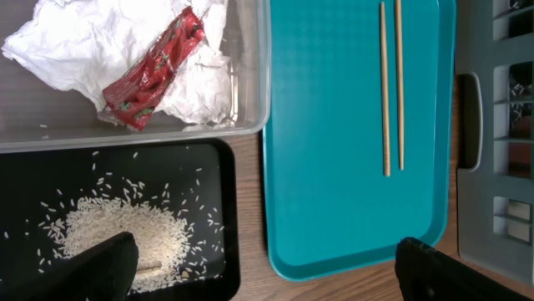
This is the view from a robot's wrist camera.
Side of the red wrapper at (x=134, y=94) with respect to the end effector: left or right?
Left, judging by the image.

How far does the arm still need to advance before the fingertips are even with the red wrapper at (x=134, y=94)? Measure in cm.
Estimated 16.6 cm.

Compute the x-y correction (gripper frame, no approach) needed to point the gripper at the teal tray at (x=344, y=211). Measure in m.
It's 0.109 m right and 0.176 m down in the gripper's frame.

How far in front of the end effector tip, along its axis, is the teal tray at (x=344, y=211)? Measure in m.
It's 0.239 m.

